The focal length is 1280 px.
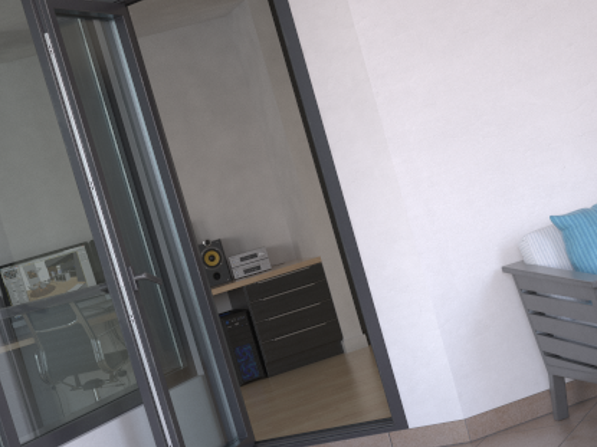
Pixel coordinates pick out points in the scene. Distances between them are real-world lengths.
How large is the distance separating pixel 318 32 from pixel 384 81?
33 cm

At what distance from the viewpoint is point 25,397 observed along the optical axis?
4.71 meters

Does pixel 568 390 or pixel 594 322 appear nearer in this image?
pixel 594 322

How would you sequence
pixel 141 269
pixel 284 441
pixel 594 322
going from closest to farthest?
1. pixel 594 322
2. pixel 141 269
3. pixel 284 441

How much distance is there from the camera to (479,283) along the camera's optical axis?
519 cm

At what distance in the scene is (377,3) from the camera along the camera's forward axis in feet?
16.8

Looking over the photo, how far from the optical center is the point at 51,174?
5171 mm

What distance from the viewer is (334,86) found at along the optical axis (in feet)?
17.0

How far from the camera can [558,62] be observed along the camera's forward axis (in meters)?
5.35

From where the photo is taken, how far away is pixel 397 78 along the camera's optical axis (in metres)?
5.14

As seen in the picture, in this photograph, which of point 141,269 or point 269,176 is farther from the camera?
point 269,176

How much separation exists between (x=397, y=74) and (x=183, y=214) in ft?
3.69

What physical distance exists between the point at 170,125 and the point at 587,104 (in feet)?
16.2

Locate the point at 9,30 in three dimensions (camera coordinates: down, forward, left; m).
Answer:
(-0.77, 5.16, 1.16)

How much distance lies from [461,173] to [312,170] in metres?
4.33

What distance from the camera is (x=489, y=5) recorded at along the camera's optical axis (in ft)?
17.3

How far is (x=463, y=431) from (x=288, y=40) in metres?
1.74

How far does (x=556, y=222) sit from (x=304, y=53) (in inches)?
47.7

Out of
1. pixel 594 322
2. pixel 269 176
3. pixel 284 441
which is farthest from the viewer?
pixel 269 176

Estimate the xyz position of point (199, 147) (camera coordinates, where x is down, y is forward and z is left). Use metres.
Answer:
(-0.58, 9.85, 0.76)

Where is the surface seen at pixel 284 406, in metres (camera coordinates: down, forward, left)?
(1.14, 7.91, 0.09)

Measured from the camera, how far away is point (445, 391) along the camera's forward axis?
515 centimetres

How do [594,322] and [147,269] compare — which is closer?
[594,322]
